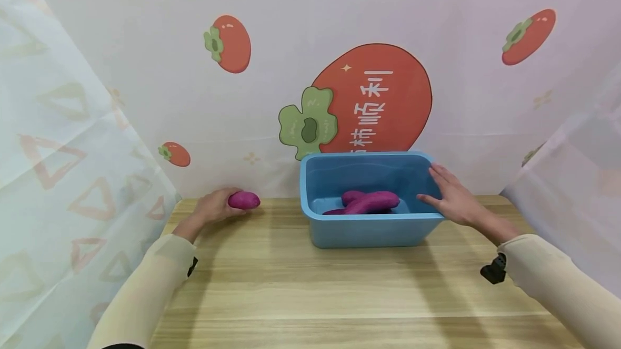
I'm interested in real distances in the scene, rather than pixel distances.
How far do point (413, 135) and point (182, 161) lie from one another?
0.574 metres

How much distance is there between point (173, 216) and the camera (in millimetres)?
689

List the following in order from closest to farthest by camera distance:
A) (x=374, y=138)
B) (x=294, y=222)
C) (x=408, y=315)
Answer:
(x=408, y=315)
(x=374, y=138)
(x=294, y=222)

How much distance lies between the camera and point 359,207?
60.5 cm

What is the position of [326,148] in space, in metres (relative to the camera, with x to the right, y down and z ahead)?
(0.040, -0.074, 0.629)

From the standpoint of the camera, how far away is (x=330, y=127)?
575 mm

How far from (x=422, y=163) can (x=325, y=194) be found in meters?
0.282

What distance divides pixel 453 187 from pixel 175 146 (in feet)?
2.040

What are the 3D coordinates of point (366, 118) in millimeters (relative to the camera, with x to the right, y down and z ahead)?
(129, -140, 560)

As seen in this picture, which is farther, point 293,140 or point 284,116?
point 293,140

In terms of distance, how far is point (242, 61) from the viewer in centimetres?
40.8

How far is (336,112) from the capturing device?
1.769ft

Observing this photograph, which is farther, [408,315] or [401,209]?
[401,209]

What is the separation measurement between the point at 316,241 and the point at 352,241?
0.286 ft

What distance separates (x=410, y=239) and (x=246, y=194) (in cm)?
42.8

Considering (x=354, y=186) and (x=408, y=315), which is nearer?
(x=408, y=315)

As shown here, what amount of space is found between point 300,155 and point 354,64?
0.267 m

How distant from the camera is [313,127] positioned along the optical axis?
569mm

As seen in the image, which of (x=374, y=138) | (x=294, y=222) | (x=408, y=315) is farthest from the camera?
(x=294, y=222)

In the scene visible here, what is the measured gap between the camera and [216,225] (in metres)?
0.687

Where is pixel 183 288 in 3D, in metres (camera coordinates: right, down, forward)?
(-0.287, 0.285, 0.547)

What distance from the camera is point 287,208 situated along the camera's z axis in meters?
0.708

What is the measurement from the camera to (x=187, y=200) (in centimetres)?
74.3
